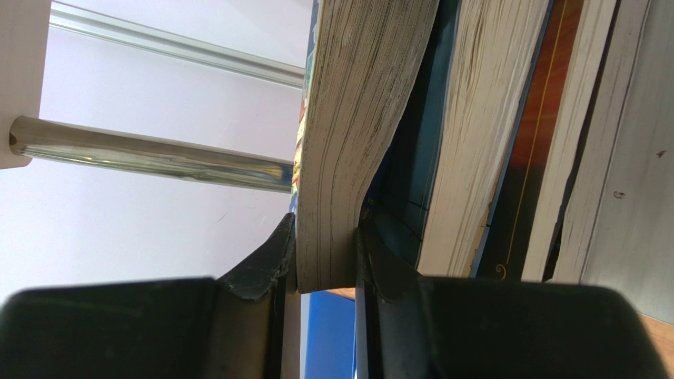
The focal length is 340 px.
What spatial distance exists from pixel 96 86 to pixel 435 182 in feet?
1.982

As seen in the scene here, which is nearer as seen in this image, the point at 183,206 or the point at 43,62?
the point at 43,62

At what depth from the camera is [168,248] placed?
59.4cm

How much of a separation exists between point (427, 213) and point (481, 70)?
0.055 meters

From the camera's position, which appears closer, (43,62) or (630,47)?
(630,47)

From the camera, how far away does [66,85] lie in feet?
1.712

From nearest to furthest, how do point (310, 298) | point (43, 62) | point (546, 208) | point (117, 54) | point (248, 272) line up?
point (248, 272)
point (546, 208)
point (43, 62)
point (117, 54)
point (310, 298)

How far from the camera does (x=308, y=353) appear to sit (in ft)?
2.032

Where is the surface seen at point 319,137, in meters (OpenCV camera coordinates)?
(-0.004, -0.018, 0.116)

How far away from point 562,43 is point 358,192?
0.088 meters

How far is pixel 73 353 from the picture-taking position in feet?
0.101

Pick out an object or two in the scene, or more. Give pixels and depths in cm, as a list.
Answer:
- shiny silver metal post (150,154): 22.7 cm

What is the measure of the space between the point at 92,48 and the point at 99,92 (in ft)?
0.222

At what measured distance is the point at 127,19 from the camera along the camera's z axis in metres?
0.513

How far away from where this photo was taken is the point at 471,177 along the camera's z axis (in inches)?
4.88

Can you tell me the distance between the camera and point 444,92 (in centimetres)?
11.9

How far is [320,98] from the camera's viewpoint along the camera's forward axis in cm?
11.4

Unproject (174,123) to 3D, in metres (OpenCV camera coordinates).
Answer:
(-0.268, -0.110, 0.573)
